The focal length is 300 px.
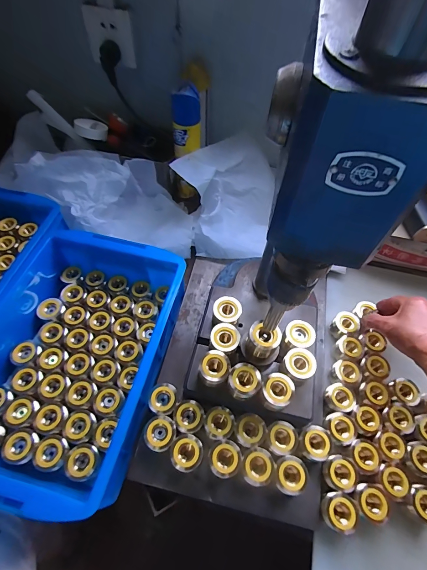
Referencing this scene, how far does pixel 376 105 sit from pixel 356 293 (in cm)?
50.8

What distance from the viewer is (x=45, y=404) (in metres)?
0.413

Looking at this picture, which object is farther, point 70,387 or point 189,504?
point 189,504

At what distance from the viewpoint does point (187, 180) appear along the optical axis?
0.543 metres

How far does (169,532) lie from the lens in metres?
0.671

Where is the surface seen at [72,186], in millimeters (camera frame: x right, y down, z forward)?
(-274, -192, 588)

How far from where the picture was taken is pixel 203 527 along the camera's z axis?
2.301 ft

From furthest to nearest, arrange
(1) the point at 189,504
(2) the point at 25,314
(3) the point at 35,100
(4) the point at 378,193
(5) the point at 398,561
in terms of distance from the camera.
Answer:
(1) the point at 189,504, (3) the point at 35,100, (2) the point at 25,314, (5) the point at 398,561, (4) the point at 378,193

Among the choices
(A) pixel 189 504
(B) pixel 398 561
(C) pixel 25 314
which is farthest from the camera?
(A) pixel 189 504

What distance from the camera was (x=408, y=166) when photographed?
0.418ft

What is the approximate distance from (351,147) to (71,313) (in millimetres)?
475

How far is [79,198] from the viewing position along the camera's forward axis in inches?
22.79

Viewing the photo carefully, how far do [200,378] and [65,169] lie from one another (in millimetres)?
454

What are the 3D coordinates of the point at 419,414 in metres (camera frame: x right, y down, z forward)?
(0.303, 0.191, 0.445)

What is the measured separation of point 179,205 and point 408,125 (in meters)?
0.596

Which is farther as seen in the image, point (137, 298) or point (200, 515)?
point (200, 515)

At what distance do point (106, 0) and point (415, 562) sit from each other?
923mm

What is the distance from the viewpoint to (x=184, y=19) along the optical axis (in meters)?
0.499

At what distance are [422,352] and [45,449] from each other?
48.5 centimetres

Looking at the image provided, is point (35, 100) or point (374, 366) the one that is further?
point (35, 100)

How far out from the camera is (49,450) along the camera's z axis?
15.12 inches

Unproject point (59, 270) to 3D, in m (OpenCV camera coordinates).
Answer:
(-0.267, -0.025, 0.526)

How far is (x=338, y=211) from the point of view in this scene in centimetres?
15.9
